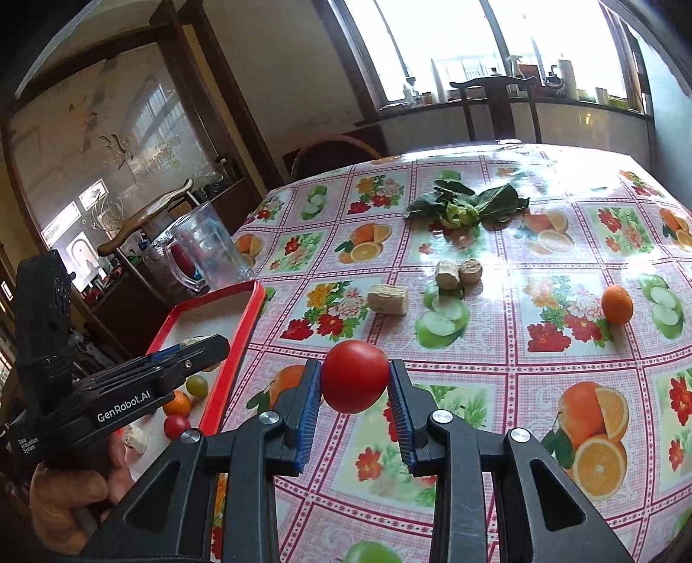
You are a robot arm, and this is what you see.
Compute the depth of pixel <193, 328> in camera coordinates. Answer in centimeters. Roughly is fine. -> ~37cm
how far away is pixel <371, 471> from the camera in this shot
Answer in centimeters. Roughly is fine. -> ~15cm
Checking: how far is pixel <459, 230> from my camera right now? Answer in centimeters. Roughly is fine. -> ~31cm
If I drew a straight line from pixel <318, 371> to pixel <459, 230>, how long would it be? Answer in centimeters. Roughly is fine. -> ~28cm
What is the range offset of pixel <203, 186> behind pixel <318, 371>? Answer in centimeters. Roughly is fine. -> ~115cm
